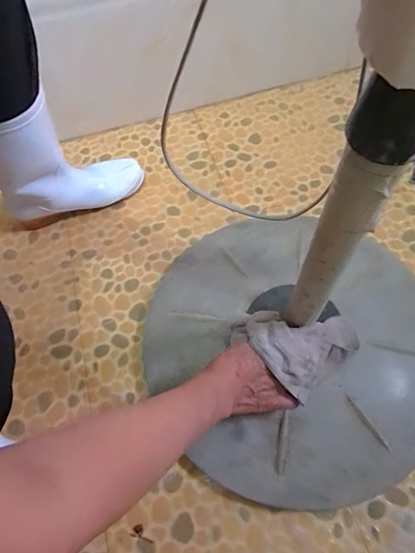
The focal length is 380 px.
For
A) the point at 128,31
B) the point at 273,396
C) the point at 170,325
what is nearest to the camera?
the point at 273,396

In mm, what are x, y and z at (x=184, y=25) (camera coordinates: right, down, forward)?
(-39, -419, 636)

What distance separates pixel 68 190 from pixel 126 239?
0.411 feet

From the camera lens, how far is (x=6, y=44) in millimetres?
378

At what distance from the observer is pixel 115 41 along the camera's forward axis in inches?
25.17

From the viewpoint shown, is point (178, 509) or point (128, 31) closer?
point (178, 509)

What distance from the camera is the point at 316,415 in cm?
48.0

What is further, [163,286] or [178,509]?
[163,286]

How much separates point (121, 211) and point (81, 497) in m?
0.55

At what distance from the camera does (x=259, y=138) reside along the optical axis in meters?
0.77

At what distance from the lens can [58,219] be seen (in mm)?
701

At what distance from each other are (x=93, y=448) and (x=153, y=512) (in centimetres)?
28.4

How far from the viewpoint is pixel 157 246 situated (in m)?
0.67

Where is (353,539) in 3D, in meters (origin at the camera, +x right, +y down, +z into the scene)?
(0.175, 0.315, 0.456)

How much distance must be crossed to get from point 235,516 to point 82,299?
387 millimetres

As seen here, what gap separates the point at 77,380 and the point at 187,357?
17.4 centimetres

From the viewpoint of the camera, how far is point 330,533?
0.46 meters

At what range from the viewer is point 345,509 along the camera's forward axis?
0.47 m

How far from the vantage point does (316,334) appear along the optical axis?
46.4cm

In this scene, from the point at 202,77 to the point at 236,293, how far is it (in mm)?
487

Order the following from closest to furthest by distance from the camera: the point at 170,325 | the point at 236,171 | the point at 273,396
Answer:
the point at 273,396
the point at 170,325
the point at 236,171

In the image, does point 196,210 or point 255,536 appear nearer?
point 255,536

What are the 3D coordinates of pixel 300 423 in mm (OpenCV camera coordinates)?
(116, 184, 478)
